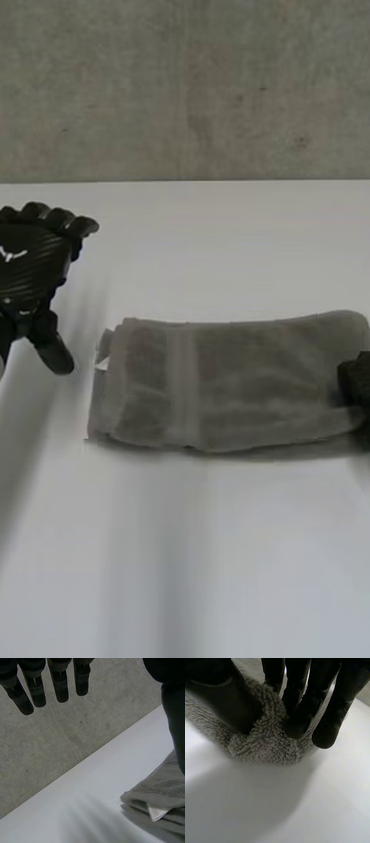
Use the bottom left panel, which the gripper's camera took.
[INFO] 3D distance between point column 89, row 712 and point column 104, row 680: 7.0 inches.
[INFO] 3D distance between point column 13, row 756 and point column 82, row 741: 11.5 inches.
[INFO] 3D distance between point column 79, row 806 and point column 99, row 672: 23.9 inches.
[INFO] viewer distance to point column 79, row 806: 15.6 inches.
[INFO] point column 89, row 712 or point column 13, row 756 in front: Point column 13, row 756.
